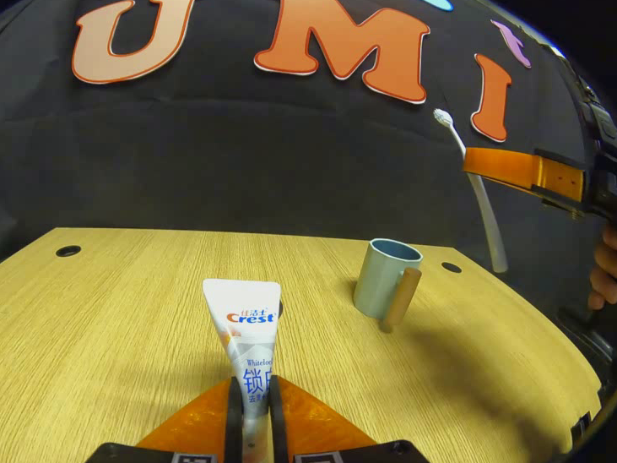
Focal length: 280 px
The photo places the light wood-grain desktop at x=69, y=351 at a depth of 18 cm.
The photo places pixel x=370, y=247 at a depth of 37 cm.
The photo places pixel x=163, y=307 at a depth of 31 cm.
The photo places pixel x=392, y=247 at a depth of 40 cm.
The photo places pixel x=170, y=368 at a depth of 21 cm.
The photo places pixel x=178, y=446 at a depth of 6 cm.
